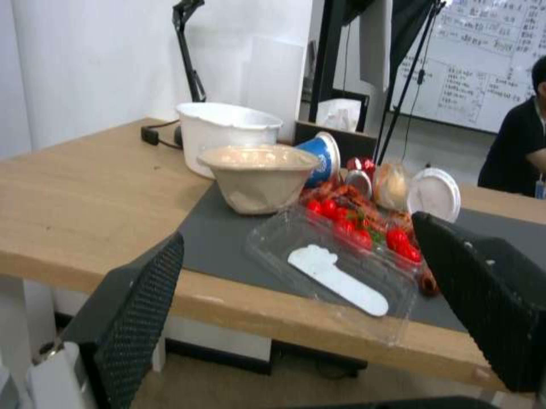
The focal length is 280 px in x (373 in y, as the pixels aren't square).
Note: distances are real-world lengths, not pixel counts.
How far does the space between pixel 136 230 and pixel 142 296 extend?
0.975ft

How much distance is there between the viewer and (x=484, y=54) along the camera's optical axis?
237.5 cm

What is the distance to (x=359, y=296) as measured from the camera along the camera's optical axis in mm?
305

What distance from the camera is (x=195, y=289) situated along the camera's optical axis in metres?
0.279

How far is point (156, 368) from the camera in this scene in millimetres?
1068

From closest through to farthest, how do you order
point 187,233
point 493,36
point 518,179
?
point 187,233 → point 518,179 → point 493,36

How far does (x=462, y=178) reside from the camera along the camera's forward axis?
2918mm

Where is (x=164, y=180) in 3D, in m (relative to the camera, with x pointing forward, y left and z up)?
(0.499, 0.200, 0.040)

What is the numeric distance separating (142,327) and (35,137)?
3.872 feet

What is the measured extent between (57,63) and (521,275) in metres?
1.154

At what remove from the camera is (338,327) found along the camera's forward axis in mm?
270

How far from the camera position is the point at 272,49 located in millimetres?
759

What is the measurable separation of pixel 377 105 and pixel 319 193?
7.809 ft

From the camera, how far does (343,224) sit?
15.73 inches

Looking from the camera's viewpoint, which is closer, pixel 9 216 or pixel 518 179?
pixel 9 216

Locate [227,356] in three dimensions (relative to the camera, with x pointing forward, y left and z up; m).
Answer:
(1.122, 0.192, -0.446)

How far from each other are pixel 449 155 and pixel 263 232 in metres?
3.150

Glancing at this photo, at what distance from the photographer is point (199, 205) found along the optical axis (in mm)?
437

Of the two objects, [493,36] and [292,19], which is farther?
[493,36]

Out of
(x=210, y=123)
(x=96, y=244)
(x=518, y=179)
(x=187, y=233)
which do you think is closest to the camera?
(x=96, y=244)

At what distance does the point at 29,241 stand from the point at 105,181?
0.169 metres

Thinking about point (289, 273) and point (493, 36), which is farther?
point (493, 36)

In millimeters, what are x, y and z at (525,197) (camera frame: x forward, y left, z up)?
(822, -744, 29)
